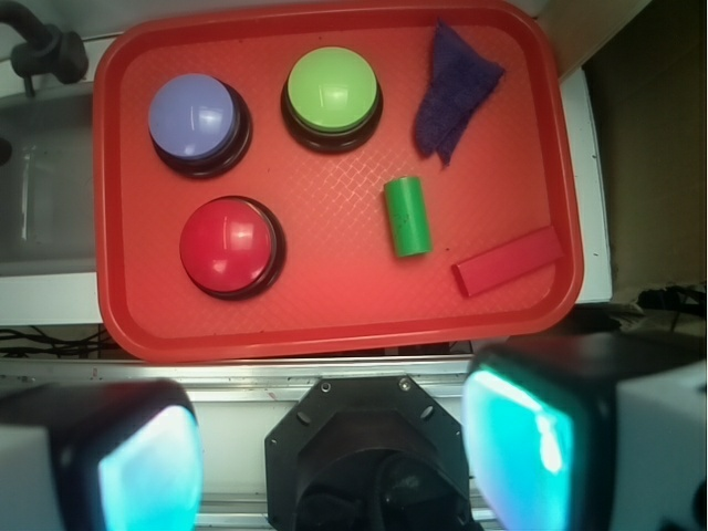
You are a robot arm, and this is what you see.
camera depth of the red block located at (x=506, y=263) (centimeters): 30
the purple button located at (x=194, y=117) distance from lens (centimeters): 28
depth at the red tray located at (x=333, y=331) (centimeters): 30
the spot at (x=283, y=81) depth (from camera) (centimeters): 32
